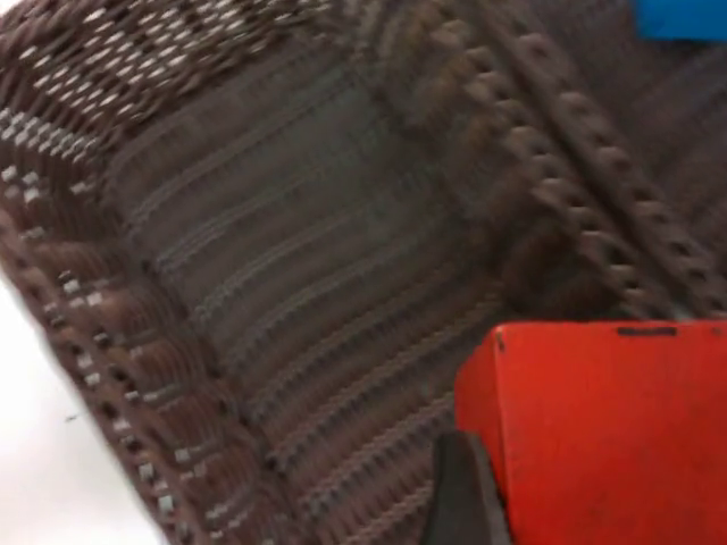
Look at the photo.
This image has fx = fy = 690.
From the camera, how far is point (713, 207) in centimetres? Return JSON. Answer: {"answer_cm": 29.6}
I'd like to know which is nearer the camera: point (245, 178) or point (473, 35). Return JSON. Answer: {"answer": "point (473, 35)"}
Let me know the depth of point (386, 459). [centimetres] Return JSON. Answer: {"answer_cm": 28.2}
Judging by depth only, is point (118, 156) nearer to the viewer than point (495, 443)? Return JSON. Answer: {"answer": false}
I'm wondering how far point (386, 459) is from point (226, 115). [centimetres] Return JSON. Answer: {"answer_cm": 16.1}
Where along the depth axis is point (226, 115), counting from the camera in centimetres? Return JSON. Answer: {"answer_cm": 30.0}
